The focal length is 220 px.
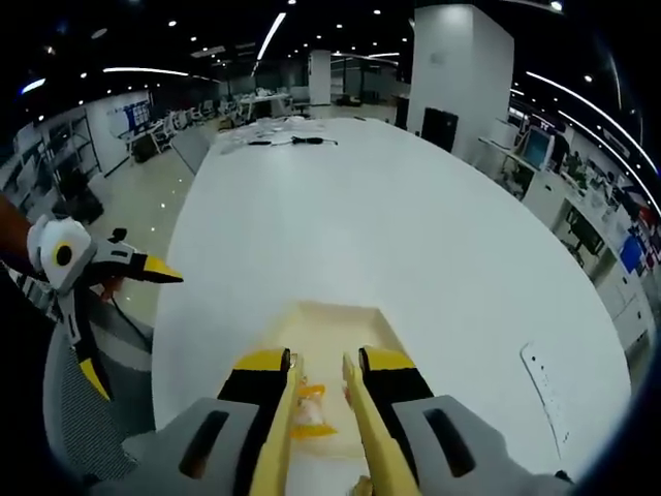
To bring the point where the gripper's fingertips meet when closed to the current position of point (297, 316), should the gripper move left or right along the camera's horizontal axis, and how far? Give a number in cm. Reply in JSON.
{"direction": "left", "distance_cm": 5.1}

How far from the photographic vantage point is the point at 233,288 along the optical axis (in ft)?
1.115

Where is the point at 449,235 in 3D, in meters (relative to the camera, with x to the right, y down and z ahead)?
(0.285, -0.042, 0.447)

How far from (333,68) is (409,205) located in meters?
6.269

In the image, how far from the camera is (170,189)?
101.93 inches

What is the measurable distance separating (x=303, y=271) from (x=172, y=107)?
705.4cm

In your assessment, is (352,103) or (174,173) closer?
(174,173)

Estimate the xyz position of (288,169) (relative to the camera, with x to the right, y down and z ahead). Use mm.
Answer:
(-123, -272, 668)

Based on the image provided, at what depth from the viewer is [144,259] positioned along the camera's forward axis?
0.177 metres

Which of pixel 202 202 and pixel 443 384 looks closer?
pixel 443 384

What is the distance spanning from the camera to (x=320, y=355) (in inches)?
10.27

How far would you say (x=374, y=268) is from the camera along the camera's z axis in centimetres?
37.6

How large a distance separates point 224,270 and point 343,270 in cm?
21.5

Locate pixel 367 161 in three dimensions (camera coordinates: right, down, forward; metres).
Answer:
(0.147, -0.332, 0.731)

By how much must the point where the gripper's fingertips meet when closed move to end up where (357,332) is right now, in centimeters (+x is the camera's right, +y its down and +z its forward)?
(3.2, 5.3, 15.7)

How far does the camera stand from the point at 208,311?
12.07 inches

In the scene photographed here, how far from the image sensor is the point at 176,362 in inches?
9.37

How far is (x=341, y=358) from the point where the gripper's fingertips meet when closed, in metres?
0.153

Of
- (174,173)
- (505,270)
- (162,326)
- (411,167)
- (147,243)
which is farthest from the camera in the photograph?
(174,173)

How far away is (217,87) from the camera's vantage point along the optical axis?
4270 mm

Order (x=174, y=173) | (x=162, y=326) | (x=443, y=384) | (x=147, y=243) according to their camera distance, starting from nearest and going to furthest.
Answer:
(x=443, y=384) → (x=162, y=326) → (x=147, y=243) → (x=174, y=173)

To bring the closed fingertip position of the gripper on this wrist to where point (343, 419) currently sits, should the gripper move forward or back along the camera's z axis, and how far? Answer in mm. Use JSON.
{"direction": "forward", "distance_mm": 73}

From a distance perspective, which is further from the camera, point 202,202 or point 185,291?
point 202,202

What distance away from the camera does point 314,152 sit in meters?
0.794

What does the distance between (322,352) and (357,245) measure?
8.69 inches

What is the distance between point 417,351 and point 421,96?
3.057 meters

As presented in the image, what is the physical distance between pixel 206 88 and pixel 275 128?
5918 millimetres
